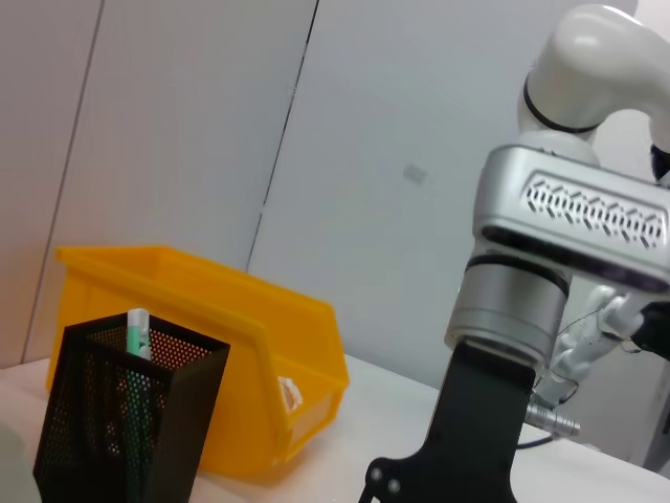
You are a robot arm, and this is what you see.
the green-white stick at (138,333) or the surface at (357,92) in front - the green-white stick at (138,333)
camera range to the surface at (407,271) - 0.872 m
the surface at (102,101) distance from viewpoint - 0.550 m
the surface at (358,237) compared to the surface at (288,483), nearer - the surface at (288,483)
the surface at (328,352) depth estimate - 0.556 m
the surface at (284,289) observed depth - 0.573 m
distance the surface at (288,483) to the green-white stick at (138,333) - 0.175 m
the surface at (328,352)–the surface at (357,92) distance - 0.446 m
